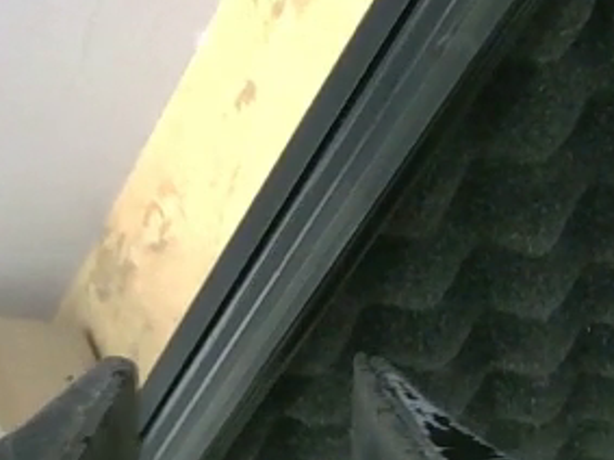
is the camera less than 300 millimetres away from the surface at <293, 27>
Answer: No.
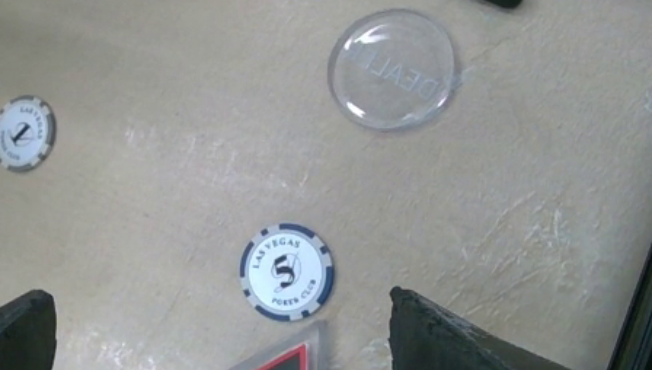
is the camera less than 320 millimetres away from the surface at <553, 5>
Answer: Yes.
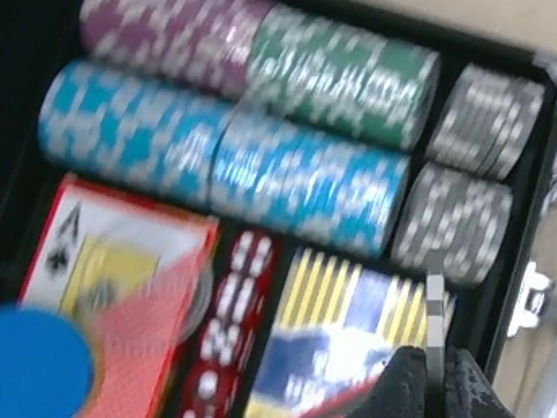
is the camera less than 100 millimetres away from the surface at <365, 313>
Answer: No.
